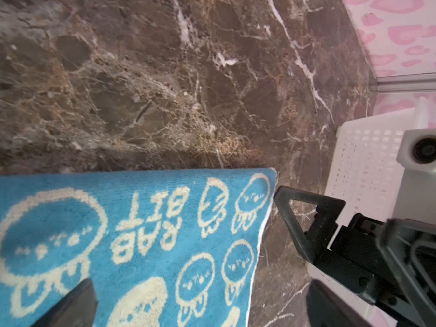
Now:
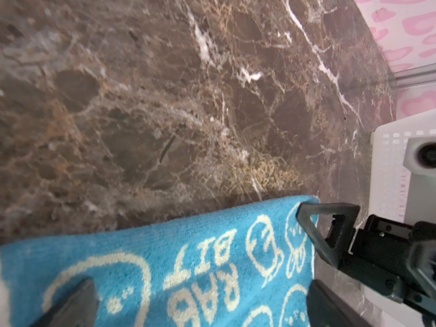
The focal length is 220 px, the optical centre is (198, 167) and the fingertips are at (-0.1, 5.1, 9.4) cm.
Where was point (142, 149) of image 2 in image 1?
[123, 109]
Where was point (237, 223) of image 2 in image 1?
[195, 185]
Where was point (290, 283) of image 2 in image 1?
[234, 238]
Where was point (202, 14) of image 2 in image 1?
[186, 1]
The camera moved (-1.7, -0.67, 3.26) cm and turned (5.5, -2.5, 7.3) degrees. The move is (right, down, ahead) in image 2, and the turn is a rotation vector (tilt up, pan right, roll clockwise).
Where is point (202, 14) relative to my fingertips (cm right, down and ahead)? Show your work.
In image 1: (186, 1)
Lens distortion: small
With the camera's turn undone = (186, 1) rotated by (-5.5, 2.5, -7.3) degrees = (178, 34)
Parallax in x = 178 - 202 = -24 px
Pixels from centre = 178 - 198 = -20 px
Depth = (focal length * move right - pixels from centre * move ahead) / parallax = (220 * (-1.7) - (-20) * 3.26) / (-24) = (-374 - (-65.2)) / (-24) = -308.8 / (-24) = 12.9 cm
Right of the camera: about 0.2 cm
Down from the camera: about -8.4 cm
Offset = (right, down, depth) - fingertips = (0.2, -8.4, 12.9) - (-0.1, 5.1, 9.4) = (0.3, -13.5, 3.5) cm
Is that point where the fingertips would close? no
